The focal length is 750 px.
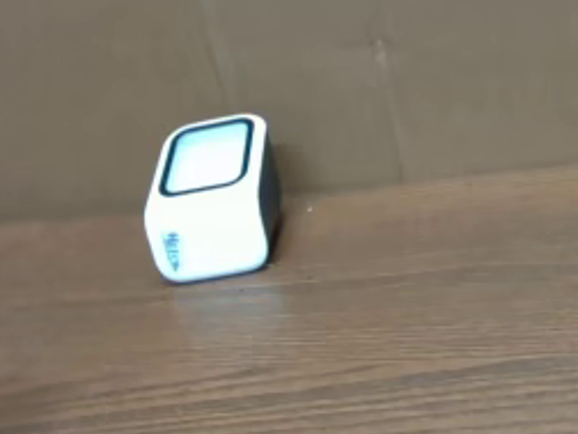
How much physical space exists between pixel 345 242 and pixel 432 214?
7.2 cm

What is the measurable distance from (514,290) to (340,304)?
0.116 m

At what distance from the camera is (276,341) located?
47.9cm

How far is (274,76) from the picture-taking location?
0.656 m

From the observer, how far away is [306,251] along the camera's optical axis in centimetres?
58.4

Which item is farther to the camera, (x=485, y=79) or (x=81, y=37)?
(x=81, y=37)

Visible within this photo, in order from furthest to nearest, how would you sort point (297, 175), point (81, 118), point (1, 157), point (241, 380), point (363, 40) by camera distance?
point (1, 157)
point (81, 118)
point (297, 175)
point (363, 40)
point (241, 380)

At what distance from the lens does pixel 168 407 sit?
44.8cm

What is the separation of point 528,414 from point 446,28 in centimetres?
33.7

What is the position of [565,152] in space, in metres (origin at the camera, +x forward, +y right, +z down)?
(0.594, 0.230, -0.053)

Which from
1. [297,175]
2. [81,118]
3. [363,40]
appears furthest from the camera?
[81,118]

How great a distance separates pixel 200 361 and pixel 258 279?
9.7cm

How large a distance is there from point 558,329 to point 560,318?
0.012 meters

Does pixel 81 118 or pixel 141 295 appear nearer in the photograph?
pixel 141 295

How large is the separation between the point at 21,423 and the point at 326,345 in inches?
7.46

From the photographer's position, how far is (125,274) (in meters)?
0.635

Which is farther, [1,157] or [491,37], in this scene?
[1,157]

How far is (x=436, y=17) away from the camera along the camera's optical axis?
0.581 metres

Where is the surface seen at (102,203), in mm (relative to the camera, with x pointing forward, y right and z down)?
(794, -187, -14)

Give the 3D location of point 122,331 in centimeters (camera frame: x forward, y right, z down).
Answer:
(54.5, -11.4, 8.0)

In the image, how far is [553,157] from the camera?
59.9 centimetres

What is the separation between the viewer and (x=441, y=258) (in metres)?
0.514

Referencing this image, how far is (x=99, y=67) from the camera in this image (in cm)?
71.6
